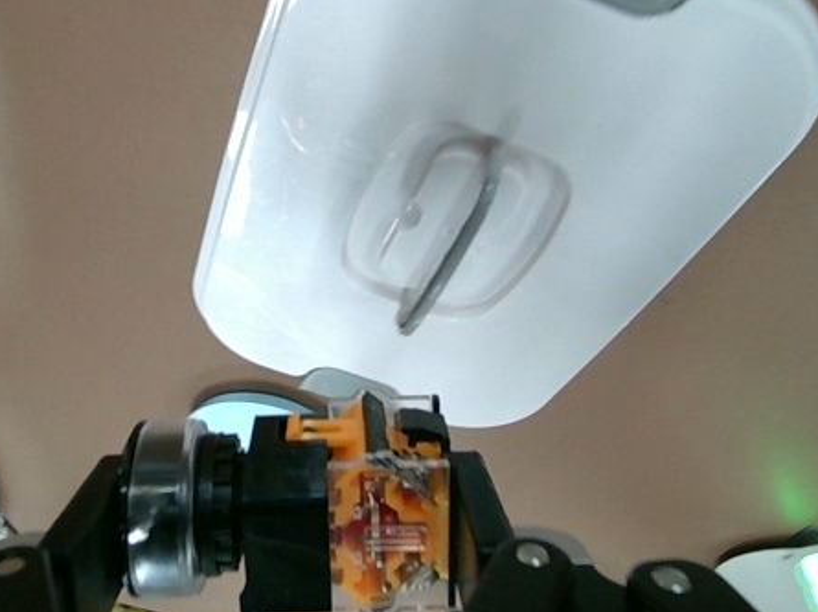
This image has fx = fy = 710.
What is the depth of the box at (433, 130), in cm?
34.1
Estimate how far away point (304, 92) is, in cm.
32.4
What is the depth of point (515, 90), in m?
0.308
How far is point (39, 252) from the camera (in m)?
0.666
